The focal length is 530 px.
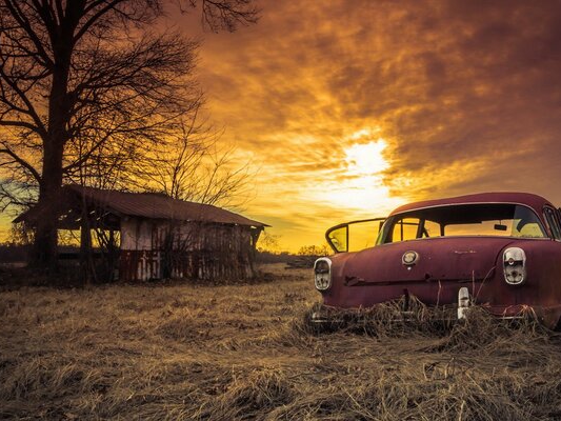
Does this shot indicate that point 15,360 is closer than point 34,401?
No

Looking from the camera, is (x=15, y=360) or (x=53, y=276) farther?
(x=53, y=276)

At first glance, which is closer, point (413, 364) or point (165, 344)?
point (413, 364)

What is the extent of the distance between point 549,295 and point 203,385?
10.5 feet

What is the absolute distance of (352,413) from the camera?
2.93 metres

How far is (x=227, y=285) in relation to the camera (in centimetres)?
1736

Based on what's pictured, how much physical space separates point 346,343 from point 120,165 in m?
14.2

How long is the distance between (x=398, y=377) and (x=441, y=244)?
211 cm

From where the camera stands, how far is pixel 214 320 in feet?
24.2

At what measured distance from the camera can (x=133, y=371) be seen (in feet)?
13.8

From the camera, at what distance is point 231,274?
20.4m

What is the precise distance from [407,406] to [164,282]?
50.7ft

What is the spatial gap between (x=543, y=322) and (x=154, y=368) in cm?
336

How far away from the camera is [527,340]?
441 cm

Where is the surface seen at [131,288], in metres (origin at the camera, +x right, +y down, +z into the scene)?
(-4.06, 2.13, 14.48)

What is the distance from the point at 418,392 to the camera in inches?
122

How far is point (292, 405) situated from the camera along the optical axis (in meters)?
3.06

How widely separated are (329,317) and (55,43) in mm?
17666

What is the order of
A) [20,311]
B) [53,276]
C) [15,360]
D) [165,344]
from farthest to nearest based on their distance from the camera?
[53,276], [20,311], [165,344], [15,360]

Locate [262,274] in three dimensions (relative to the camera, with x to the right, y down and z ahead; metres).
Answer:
(-0.75, 2.67, 22.40)

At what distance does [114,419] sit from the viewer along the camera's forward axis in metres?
3.22

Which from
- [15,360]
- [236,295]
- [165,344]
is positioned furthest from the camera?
[236,295]

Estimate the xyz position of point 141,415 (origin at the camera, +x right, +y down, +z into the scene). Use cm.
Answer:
(-84, 124, 324)
